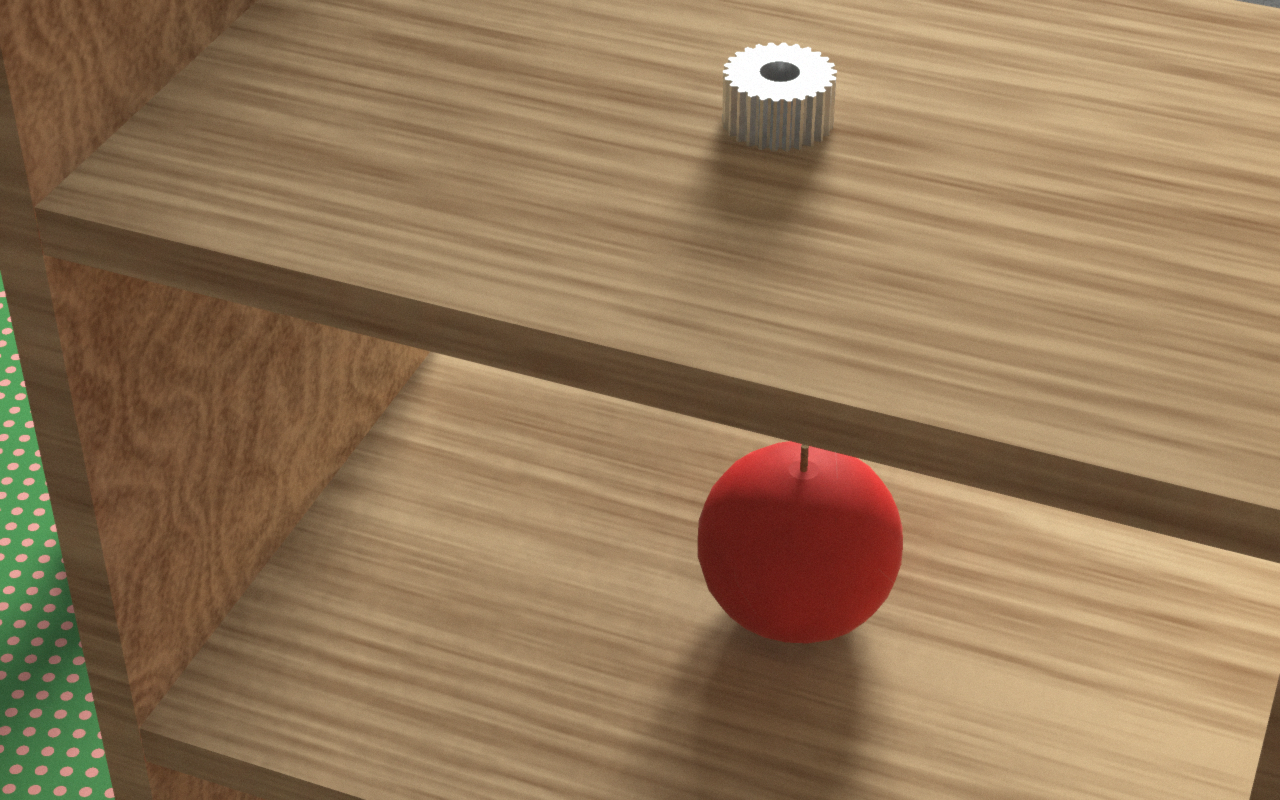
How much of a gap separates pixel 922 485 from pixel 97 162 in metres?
0.340

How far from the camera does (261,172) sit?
638 mm

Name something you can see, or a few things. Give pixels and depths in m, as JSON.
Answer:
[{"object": "gear", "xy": [778, 97], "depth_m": 0.636}]

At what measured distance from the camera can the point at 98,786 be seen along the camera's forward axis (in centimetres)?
102.4

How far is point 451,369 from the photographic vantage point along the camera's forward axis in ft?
2.954

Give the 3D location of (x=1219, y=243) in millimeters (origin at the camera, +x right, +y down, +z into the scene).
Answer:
(153, -41, 610)

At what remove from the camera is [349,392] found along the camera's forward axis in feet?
2.776

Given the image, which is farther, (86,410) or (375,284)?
(86,410)

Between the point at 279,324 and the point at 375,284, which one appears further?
the point at 279,324

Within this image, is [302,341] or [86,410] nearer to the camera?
[86,410]

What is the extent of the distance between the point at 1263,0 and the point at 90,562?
8.826ft

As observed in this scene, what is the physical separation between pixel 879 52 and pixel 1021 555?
21.4 centimetres

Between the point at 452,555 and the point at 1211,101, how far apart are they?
1.019ft

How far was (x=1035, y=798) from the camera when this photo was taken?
2.389ft

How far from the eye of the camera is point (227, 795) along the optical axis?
829 mm

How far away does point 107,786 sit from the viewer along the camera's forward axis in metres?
1.024

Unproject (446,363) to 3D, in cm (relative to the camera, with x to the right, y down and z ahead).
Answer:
(-7.6, -1.4, 90.3)

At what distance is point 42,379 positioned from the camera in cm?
66.6
